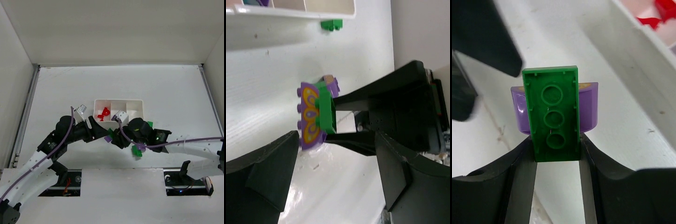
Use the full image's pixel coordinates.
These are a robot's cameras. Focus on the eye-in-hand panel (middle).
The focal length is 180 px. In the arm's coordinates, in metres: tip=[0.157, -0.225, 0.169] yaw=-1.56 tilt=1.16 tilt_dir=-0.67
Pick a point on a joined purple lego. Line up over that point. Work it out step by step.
Joined purple lego: at (308, 116)
Going straight down, the gripper lands at: (322, 132)
Error right in the picture ~ -0.007 m
Error up in the picture ~ 0.014 m
Picture right, in the arm's axes = (cos(yaw), sin(yaw)) = (cos(-1.56), sin(-1.56)) = (0.011, -1.000)
Picture up, in the arm's axes = (-sin(yaw), cos(yaw)) = (1.000, 0.011)
Move = error right * picture right + error up * picture up = -0.007 * (0.011, -1.000) + 0.014 * (1.000, 0.011) = (0.014, 0.007) m
Target = tip + move = (0.157, -0.225) + (0.014, 0.007) = (0.171, -0.218) m
Length of the move = sqrt(0.014**2 + 0.007**2) = 0.016 m
Lined up before moving (within 0.02 m)? 0.016 < 0.02, so yes
